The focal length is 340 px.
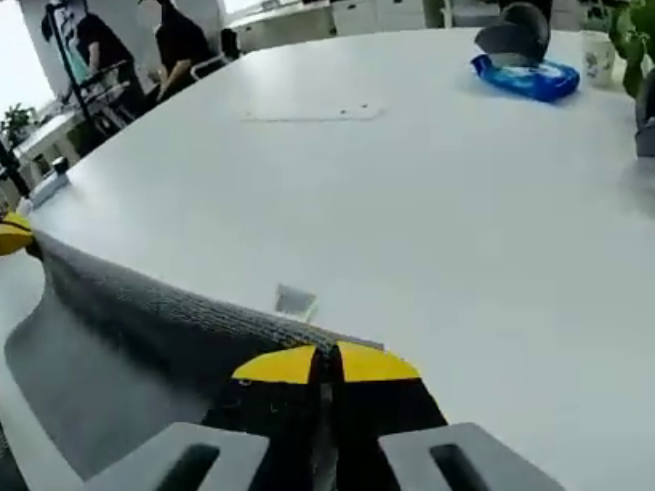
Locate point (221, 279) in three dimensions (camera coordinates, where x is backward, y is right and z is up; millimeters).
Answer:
(-274, -88, -30)

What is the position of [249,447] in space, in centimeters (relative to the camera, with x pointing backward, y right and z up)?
(-5.9, -1.5, -4.2)

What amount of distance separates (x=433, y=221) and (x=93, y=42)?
2.095m

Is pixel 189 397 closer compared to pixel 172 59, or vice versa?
pixel 189 397

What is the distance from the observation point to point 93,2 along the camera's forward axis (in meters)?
2.767

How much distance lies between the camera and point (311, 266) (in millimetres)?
263

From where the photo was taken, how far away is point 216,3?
363.0 cm

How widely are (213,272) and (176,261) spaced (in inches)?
2.00

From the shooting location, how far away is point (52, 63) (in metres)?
2.744

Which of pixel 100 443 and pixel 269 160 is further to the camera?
pixel 269 160

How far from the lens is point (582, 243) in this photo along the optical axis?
20.5cm

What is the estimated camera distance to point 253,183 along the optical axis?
14.81 inches

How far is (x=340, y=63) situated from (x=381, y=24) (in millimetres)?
2041

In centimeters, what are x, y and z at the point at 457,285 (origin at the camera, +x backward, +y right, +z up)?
(-21.7, 8.8, -2.9)

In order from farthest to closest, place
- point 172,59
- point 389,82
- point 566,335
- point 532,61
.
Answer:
point 172,59, point 389,82, point 532,61, point 566,335

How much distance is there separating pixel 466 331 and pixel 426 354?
2.8 centimetres

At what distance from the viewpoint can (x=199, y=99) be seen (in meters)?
0.745

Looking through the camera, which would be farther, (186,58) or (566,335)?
(186,58)

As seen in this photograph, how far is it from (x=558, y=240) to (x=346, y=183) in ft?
0.676

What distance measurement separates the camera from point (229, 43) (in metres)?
2.345

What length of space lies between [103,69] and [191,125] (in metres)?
1.551

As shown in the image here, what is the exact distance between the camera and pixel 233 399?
0.252 ft

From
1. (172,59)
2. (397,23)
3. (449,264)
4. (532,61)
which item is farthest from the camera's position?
(397,23)
